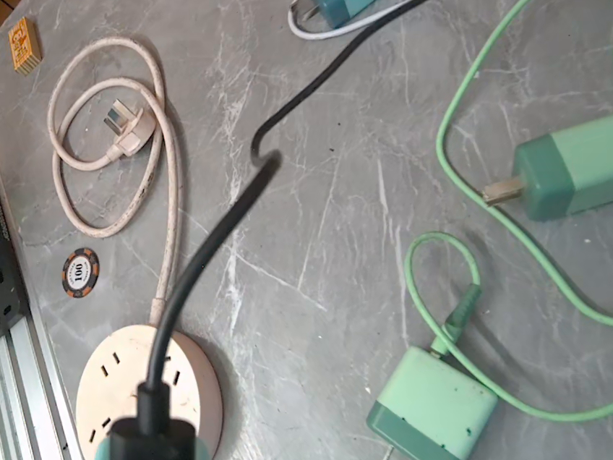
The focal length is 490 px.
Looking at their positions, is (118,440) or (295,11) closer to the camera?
(118,440)

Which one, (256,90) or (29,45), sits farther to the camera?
(29,45)

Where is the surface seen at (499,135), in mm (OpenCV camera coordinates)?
(96, -48, 307)

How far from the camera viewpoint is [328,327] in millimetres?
306

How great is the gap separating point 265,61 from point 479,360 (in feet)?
0.744

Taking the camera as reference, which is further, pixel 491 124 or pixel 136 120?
pixel 136 120

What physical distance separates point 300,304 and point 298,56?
165 millimetres

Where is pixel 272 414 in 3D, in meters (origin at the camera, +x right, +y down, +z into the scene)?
(-0.023, 0.103, 0.301)

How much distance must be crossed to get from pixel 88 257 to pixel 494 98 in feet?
0.969

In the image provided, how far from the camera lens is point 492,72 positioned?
0.317 metres

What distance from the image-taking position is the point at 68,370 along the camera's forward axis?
0.355 metres

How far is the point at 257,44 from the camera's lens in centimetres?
37.4

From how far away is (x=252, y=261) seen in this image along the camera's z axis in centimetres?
33.1

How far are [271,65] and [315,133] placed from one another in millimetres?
66

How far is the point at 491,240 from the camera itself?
0.965 ft

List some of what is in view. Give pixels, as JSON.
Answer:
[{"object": "black cable", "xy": [223, 223]}]

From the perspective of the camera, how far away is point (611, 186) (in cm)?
26.0

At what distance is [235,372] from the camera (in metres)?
0.315
